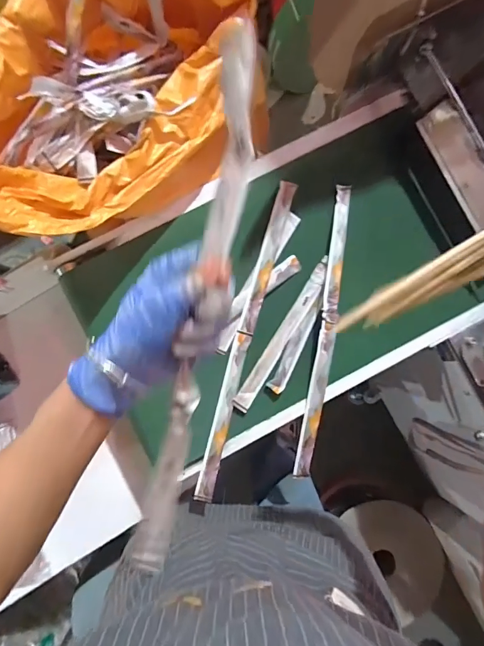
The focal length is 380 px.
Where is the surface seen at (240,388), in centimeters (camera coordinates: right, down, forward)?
(-0.3, 10.9, 64.2)

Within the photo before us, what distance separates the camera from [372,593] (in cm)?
48.6

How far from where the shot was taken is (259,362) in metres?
0.649

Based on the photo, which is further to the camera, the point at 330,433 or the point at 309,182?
the point at 330,433

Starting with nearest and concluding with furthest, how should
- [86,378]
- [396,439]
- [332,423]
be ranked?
[86,378] < [396,439] < [332,423]

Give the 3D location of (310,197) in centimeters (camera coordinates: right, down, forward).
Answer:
(12.0, -22.0, 67.3)

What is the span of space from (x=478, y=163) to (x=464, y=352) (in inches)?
12.13

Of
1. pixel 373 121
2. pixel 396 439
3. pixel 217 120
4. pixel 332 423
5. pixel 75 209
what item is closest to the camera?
pixel 75 209

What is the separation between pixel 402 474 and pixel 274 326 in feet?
2.677

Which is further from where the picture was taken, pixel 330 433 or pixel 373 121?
pixel 330 433

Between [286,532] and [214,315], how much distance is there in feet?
1.307

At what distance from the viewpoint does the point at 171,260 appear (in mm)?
280

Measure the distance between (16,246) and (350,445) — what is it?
50.90 inches

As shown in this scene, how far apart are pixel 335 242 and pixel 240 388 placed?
0.966 feet

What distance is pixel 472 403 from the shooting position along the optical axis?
2.258 ft

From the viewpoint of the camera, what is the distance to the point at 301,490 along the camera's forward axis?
0.807m

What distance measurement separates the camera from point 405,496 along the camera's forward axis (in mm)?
1168

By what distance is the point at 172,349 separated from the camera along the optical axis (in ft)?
0.905

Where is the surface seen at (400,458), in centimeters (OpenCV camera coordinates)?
(48.6, 41.5, 117.6)

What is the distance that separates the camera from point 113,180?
1.844 ft

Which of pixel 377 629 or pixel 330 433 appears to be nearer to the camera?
pixel 377 629

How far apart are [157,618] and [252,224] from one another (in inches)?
21.91

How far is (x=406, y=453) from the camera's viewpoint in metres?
1.161
